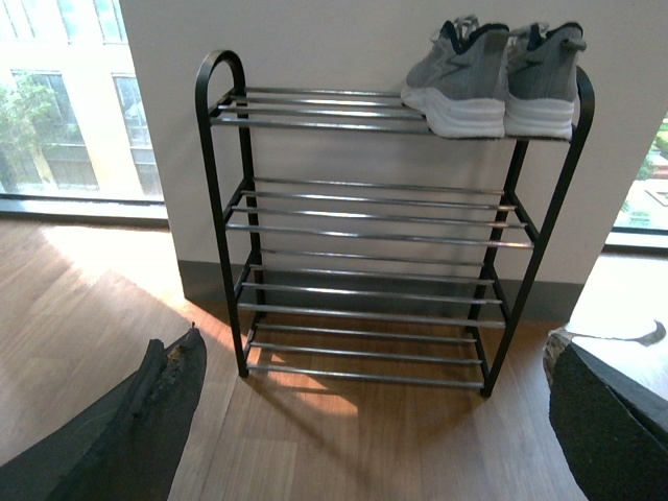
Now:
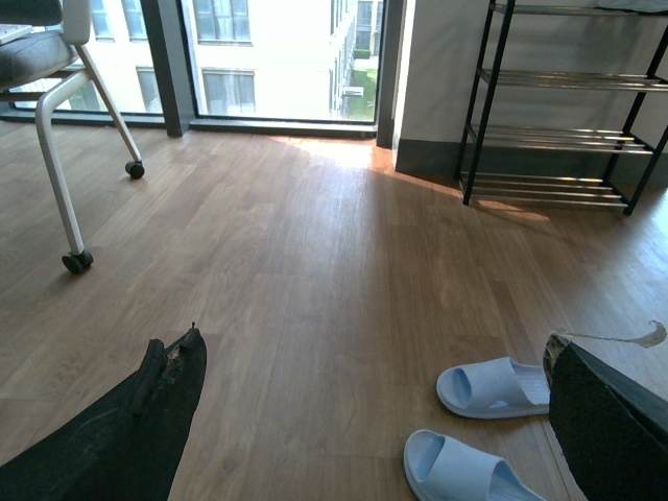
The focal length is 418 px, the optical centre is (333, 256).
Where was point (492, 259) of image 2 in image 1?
hidden
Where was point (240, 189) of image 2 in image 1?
hidden
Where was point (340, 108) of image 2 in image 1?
hidden
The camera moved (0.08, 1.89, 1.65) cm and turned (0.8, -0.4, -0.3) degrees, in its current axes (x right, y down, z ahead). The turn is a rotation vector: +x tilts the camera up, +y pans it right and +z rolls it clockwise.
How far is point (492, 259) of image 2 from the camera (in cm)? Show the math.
Same point in image 1: hidden, so can't triangulate
Depth ≈ 100.6 cm
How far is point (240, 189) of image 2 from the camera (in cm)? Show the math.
Same point in image 1: hidden, so can't triangulate
Depth ≈ 133.5 cm
